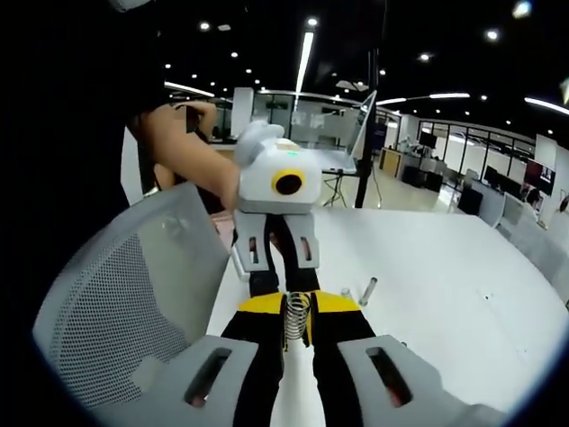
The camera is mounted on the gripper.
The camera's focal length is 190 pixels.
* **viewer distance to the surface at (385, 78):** 11 ft
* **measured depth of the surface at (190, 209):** 1 ft
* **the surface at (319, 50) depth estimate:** 9 ft
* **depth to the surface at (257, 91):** 16 ft
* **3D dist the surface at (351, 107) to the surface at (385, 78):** 5 ft
